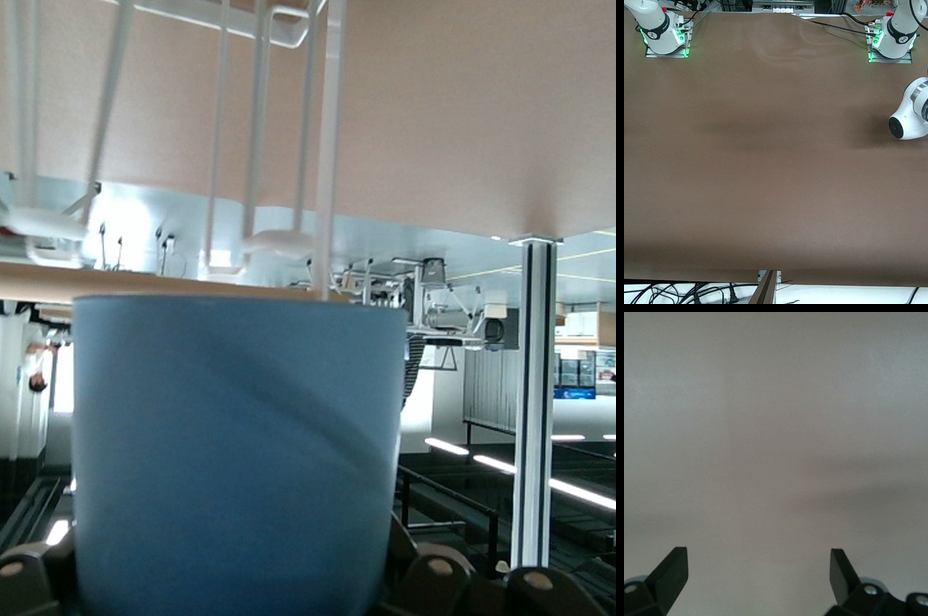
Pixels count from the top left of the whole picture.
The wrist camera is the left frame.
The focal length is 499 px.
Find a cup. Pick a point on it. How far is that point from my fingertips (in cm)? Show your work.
Where the fingertips would meet: at (245, 501), depth ≈ 16.4 cm
Cup: at (234, 450), depth ≈ 8.8 cm
Ahead = object depth − fingertip depth = 8.8 − 16.4 = -7.6 cm
Right of the fingertips ≈ 0.3 cm
Down from the fingertips ≈ -3.8 cm
Distance = √(ahead² + right² + down²) = √((-7.6)² + 0.3² + (-3.8)²) = 8.5 cm
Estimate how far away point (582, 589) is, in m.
0.096
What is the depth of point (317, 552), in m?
0.094
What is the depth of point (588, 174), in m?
0.490
